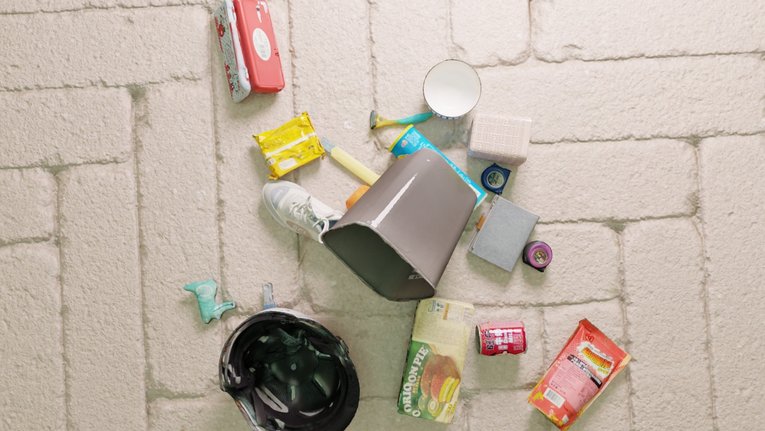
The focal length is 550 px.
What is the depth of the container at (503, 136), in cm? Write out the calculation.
Edge pixels: (470, 134), (529, 143)
Actual span across the line of sight ≈ 11.9 cm
Span in the image = √((529 - 470)² + (143 - 134)²) = 60 px
Distance from the camera = focal length × actual span / span in the image = 550 × 11.9 / 60 = 109.1 cm
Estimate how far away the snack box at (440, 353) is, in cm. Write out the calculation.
Edge pixels: (447, 299), (424, 418)
Actual span across the line of sight ≈ 24.4 cm
Span in the image = √((447 - 424)² + (418 - 299)²) = 121 px
Distance from the camera = focal length × actual span / span in the image = 550 × 24.4 / 121 = 110.9 cm
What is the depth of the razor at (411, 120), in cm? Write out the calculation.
Edge pixels: (370, 115), (432, 116)
Actual span across the line of sight ≈ 12.8 cm
Span in the image = √((432 - 370)² + (116 - 115)²) = 62 px
Distance from the camera = focal length × actual span / span in the image = 550 × 12.8 / 62 = 113.5 cm
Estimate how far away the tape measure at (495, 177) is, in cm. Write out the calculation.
Edge pixels: (499, 165), (487, 190)
Actual span across the line of sight ≈ 5.6 cm
Span in the image = √((499 - 487)² + (190 - 165)²) = 28 px
Distance from the camera = focal length × actual span / span in the image = 550 × 5.6 / 28 = 110.0 cm
